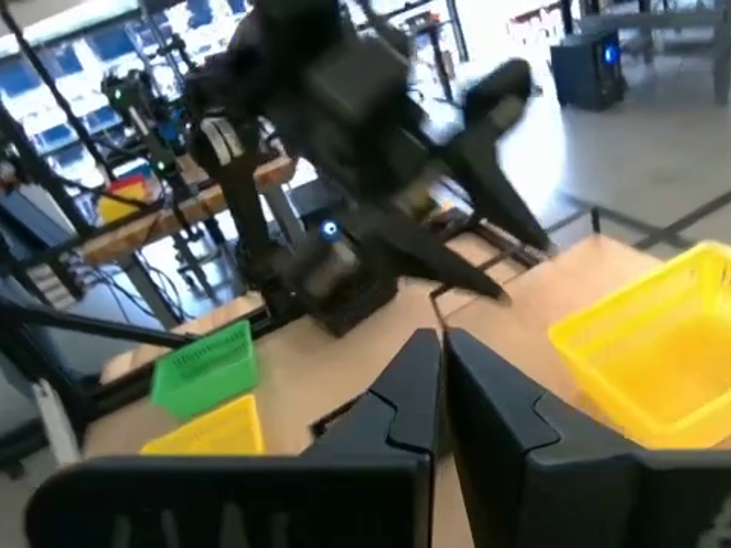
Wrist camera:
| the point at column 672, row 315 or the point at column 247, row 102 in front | The point at column 247, row 102. |
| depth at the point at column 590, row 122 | 298.5 cm. |
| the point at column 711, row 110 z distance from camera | 258.3 cm. |
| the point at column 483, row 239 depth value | 84.8 cm. |
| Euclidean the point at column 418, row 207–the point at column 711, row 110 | 311.7 cm. |
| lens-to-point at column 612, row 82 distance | 304.0 cm. |
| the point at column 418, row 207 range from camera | 27.0 cm. |
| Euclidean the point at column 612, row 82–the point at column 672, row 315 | 311.7 cm. |
